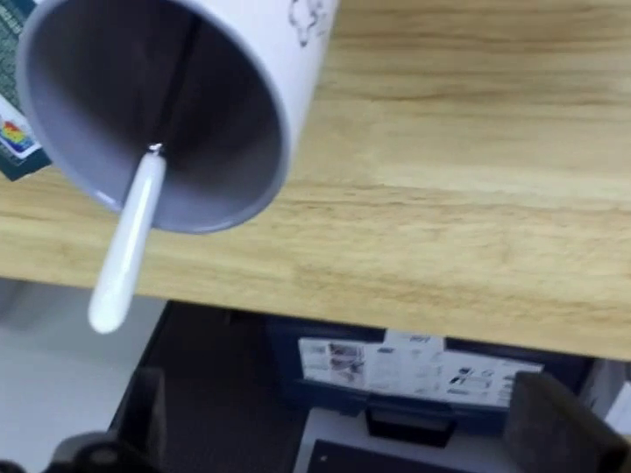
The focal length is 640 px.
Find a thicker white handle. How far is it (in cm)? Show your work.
Position in the image: (112, 296)
Edge pixels: (99, 332), (161, 156)
Size in pixels = sqrt((161 - 99)^2 + (332 - 156)^2) = 187 px
True size ≈ 6.2 cm
Depth = focal length * true size / size in pixels = 640 * 6.2 / 187 = 21.2 cm
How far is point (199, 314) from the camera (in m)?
1.17
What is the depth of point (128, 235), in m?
0.20
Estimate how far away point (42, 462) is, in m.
1.10
